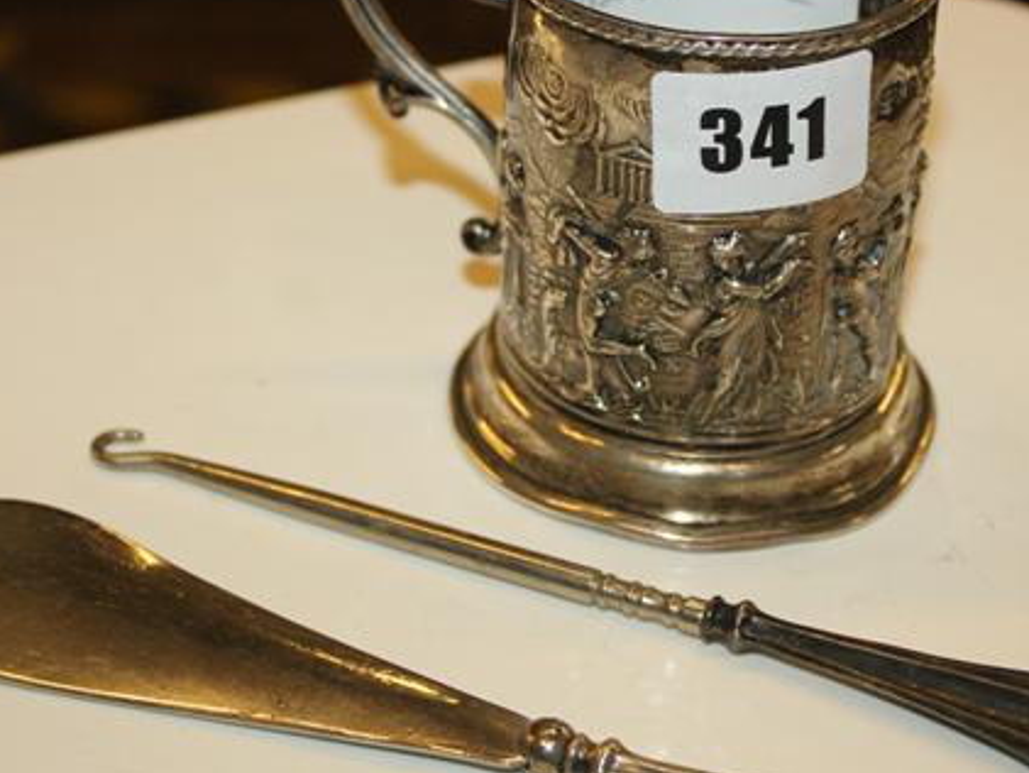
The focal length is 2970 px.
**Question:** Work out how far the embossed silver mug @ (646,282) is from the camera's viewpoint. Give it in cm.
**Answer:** Approx. 48.6 cm

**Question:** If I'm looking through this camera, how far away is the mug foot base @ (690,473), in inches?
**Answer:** Approx. 20.0 in

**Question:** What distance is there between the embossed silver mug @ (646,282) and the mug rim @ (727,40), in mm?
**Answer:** Approx. 47 mm

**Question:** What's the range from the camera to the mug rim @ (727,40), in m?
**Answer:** Approx. 0.459 m

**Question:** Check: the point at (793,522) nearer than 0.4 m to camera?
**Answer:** No

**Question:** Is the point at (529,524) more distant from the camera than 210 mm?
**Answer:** Yes

